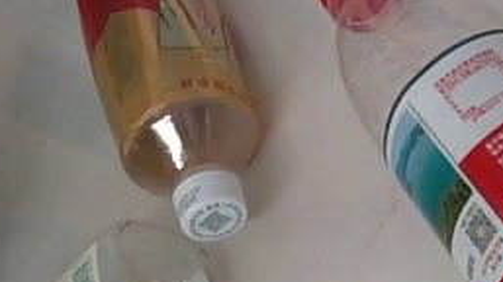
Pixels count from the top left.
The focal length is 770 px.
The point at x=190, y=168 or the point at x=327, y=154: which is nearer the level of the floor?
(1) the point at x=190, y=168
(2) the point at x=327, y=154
(2)
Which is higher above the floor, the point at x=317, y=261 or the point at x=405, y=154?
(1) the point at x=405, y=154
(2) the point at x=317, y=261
(1)
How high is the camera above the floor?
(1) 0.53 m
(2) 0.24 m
(2)
